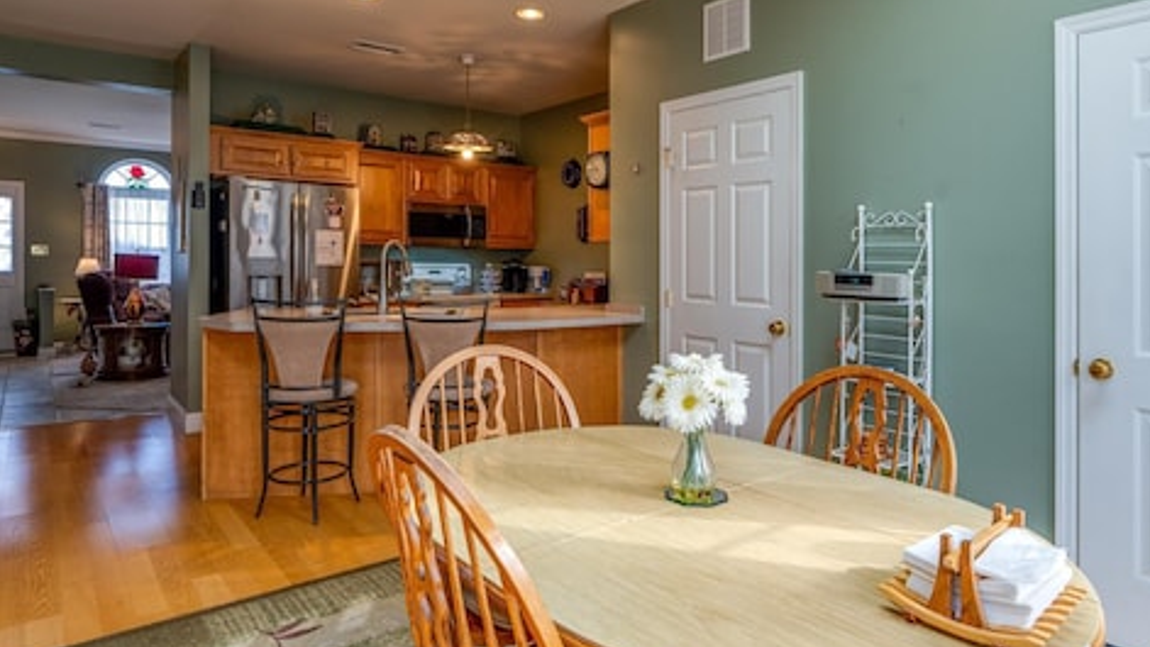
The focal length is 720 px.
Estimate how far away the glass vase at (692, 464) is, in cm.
149.6
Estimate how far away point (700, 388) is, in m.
1.46
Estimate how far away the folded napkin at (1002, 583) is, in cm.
98.9
